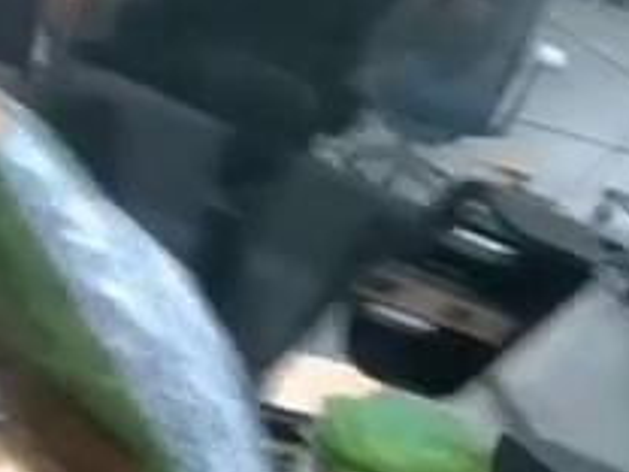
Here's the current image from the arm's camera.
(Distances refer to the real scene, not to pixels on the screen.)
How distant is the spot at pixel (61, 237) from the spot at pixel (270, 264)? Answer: ~3.4 in
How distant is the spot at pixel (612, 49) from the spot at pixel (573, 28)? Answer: ~9.5 in
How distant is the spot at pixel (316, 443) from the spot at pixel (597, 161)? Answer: ~187.1 in
